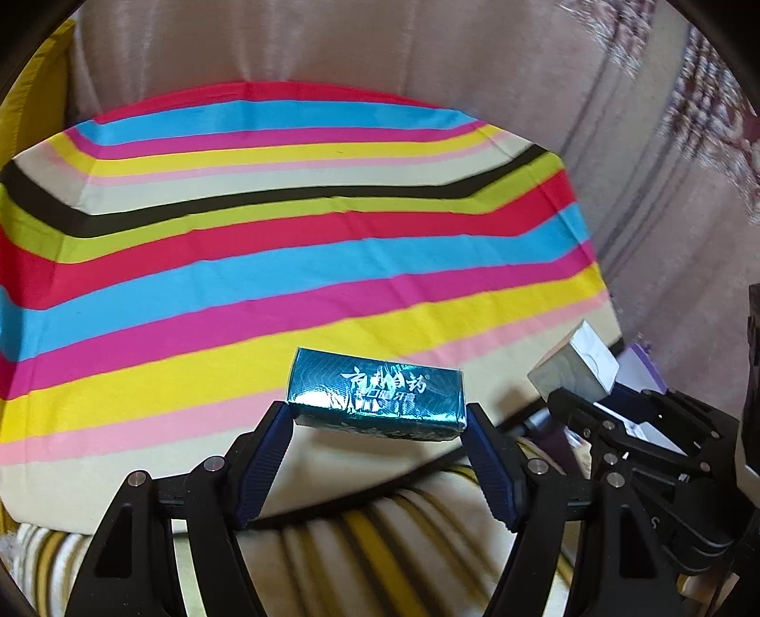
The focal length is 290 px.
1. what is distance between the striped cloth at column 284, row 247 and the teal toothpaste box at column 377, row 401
23.3 cm
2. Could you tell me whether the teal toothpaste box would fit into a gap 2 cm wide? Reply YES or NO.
NO
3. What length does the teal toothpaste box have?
6.7 cm
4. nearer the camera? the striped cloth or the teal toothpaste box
The teal toothpaste box
